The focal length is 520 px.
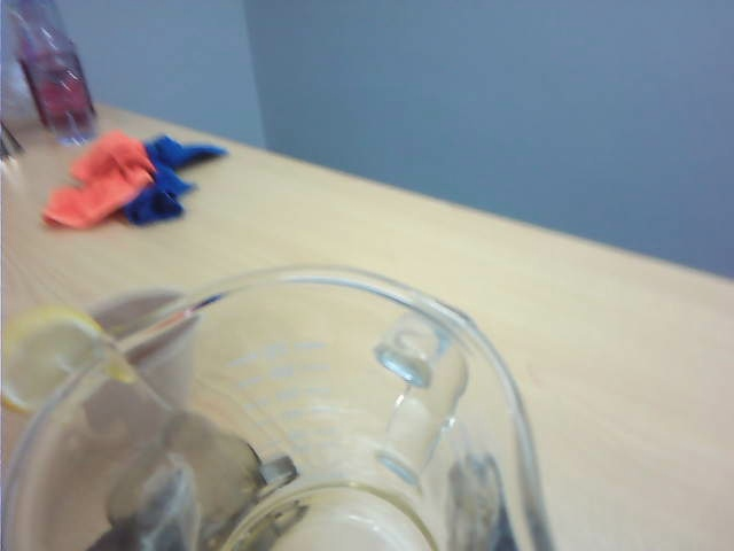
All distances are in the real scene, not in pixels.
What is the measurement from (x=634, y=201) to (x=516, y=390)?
1.466m

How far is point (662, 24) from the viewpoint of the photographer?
51.99 inches

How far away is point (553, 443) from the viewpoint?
318 mm

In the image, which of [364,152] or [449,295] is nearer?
[449,295]

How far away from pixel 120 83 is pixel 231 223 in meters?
1.769

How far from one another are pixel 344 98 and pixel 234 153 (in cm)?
151.9

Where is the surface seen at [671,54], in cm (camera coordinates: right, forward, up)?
(76.5, 134.3, 56.3)

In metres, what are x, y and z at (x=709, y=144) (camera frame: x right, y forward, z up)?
(0.897, 1.398, 0.347)

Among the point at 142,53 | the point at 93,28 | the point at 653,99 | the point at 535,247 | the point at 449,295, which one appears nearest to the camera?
the point at 449,295

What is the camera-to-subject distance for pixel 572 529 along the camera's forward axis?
0.893 ft

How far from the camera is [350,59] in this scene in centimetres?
206.1

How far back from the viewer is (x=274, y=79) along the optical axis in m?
2.452

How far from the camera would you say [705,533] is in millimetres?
267

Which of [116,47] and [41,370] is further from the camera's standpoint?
[116,47]

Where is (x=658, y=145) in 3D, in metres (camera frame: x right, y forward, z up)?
(0.804, 1.479, 0.363)

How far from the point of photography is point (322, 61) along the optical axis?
2177 millimetres

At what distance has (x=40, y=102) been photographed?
81.9 cm

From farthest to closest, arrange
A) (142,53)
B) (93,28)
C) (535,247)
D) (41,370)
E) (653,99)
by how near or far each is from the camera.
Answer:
(142,53) → (93,28) → (653,99) → (535,247) → (41,370)

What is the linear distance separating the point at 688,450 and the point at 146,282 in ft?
1.473

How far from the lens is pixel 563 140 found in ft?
5.412

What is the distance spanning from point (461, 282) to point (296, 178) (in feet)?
1.037

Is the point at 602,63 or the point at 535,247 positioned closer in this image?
the point at 535,247

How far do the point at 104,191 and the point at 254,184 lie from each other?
0.568 feet
